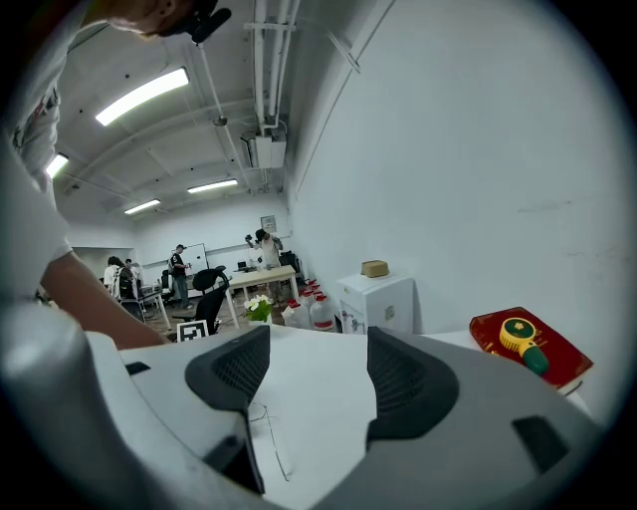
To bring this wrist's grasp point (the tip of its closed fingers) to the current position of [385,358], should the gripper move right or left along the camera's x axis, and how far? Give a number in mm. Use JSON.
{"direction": "right", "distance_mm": 43}

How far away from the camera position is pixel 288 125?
2.342m

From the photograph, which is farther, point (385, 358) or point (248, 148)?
point (248, 148)

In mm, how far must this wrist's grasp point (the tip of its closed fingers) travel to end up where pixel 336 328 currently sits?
1789

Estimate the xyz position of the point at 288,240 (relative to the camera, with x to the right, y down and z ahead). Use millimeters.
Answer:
(-1042, -443, 5340)

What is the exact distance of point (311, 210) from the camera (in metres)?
2.287

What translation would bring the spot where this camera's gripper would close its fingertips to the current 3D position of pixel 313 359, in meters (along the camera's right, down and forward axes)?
(-0.004, 0.235, 0.251)

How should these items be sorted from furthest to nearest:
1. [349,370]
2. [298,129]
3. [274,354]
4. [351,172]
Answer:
[298,129] → [351,172] → [274,354] → [349,370]

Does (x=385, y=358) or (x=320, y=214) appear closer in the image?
(x=385, y=358)

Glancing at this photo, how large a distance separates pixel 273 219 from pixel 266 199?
78.0 centimetres

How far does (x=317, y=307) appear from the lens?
1592 millimetres

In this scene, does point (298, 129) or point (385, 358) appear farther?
point (298, 129)

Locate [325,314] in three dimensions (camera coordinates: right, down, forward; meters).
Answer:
(0.099, 0.678, 1.584)

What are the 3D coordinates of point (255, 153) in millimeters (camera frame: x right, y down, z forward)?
(-1237, -1986, 2573)

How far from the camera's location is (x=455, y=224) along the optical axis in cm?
41.6

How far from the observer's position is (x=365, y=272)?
2.370 ft

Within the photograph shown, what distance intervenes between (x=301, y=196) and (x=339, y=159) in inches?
69.25

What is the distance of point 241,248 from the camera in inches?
190.99

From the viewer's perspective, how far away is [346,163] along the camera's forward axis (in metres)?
1.052

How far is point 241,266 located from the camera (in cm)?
462.1

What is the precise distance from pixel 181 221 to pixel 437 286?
6.447 m

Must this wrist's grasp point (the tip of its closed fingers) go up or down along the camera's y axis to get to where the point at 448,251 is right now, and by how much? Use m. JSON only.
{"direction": "up", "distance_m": 0.058}

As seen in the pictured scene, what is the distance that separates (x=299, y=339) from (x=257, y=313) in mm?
169

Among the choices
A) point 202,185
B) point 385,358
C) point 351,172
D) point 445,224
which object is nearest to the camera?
point 385,358

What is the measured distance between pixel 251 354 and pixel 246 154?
3.624 meters

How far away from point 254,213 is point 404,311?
210.41 inches

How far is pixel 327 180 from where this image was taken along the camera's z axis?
1.464 m
